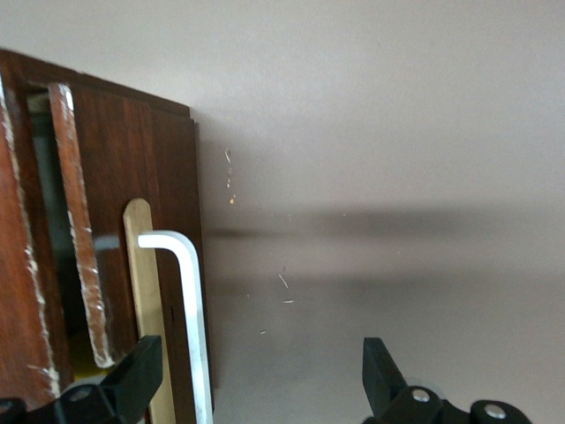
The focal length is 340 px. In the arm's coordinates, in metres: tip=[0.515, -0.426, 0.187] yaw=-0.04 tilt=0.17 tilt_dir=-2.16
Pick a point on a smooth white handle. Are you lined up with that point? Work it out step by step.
Smooth white handle: pixel (171, 240)
Spot straight below the gripper: (291, 232)
Error right in the image ≈ -0.058 m
Error up in the image ≈ 0.040 m (as if seen from straight overhead; perspective puts the point's pixel below the landing spot)
Image right, in the arm's axes = (cos(yaw), sin(yaw)) = (cos(-0.04), sin(-0.04)) = (0.999, -0.040)
Image up, in the arm's axes = (-sin(yaw), cos(yaw)) = (0.040, 0.999)
Move = error right × image right + error up × image up = -0.058 × (0.999, -0.040) + 0.040 × (0.040, 0.999) = (-0.056, 0.042) m
Target = tip + move = (0.515, -0.426) + (-0.056, 0.042) = (0.459, -0.384) m
Distance to move = √((-0.056)² + 0.042²) = 0.070 m
Lined up (within 0.02 m)? 0.070 ≥ 0.02, so no
